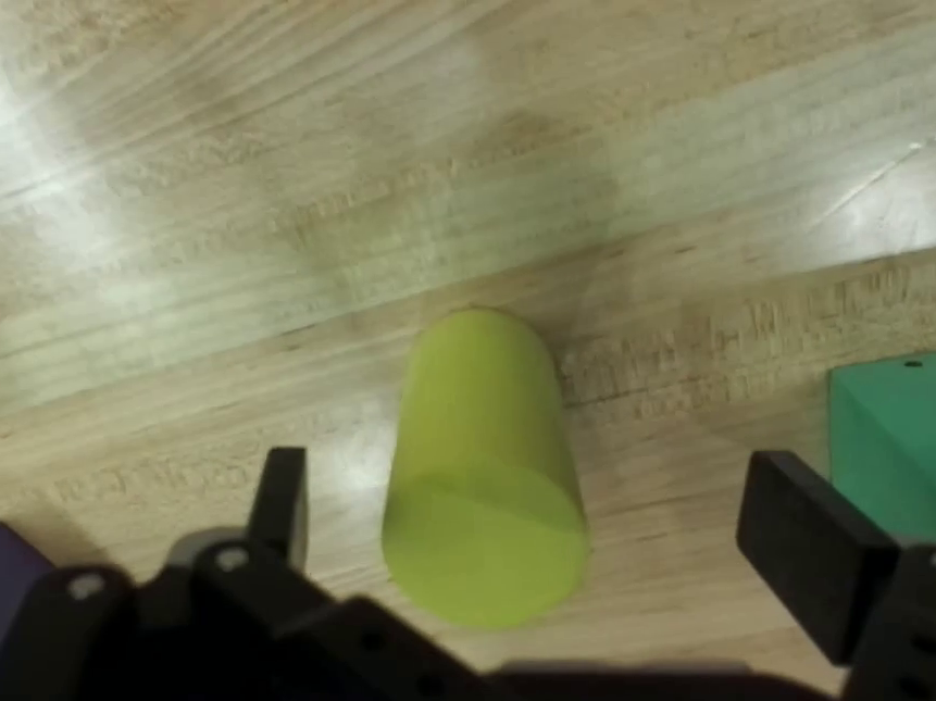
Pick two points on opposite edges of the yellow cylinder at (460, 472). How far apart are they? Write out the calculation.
Actual size ~ 3.5 cm
Edges: (389, 486), (569, 452)
Size in pixels = sqrt((569 - 389)**2 + (486 - 452)**2) = 183 px
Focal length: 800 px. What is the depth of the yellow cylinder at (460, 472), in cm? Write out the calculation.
Depth = focal length * actual size / size in pixels = 800 * 3.5 / 183 = 15.3 cm
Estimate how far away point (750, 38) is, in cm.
17.0
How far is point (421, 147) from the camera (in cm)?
18.8
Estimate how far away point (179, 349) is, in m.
0.219
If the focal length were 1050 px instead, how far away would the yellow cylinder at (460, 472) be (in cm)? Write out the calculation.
Depth = focal length * actual size / size in pixels = 1050 * 3.5 / 183 = 20.1 cm
